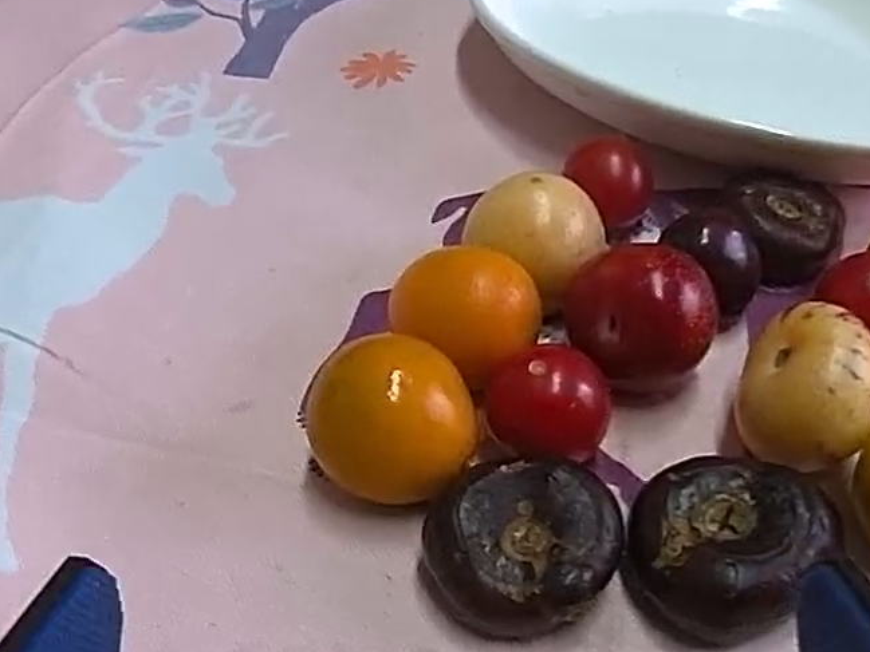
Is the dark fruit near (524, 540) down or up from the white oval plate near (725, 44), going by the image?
Down.

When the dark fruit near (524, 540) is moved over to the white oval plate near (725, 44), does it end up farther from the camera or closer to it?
Farther.

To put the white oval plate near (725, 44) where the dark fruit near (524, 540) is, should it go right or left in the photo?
Left.

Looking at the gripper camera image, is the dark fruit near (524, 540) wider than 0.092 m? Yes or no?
No.

